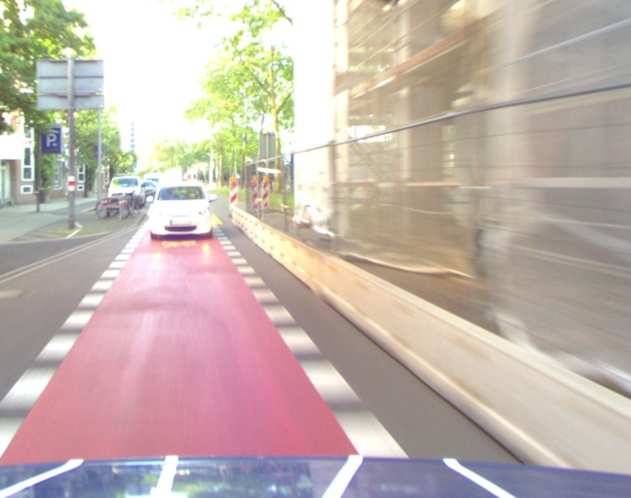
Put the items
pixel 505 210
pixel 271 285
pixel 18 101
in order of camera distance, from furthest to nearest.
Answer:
pixel 18 101
pixel 271 285
pixel 505 210

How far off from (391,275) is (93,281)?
4.83 m

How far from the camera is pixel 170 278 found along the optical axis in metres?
8.75

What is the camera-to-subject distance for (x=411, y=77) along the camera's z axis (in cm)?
1023

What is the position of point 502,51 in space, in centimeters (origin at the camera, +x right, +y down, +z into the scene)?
(150, -167, 498)

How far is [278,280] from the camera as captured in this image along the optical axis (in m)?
8.74

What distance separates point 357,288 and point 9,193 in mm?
31756

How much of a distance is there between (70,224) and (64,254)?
773cm

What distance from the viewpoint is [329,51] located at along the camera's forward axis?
33.1 ft

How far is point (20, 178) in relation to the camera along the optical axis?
3069 cm

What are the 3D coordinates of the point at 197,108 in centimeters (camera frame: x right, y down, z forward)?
(-1349, -1577, 5925)

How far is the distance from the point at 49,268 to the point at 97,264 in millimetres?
957

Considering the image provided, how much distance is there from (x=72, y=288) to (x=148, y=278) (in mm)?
1353

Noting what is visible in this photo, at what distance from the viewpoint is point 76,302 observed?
7070 mm

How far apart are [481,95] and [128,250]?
26.8 feet

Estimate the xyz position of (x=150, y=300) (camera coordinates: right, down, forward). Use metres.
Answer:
(-2.31, 0.74, 7.37)

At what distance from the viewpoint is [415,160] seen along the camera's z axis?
12.2m

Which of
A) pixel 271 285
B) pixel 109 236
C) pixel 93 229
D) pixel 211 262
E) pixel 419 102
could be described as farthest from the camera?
pixel 93 229

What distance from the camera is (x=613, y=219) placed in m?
4.08

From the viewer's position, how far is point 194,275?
30.0 feet

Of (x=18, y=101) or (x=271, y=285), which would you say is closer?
(x=271, y=285)

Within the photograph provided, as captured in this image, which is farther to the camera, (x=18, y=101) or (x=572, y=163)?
(x=18, y=101)
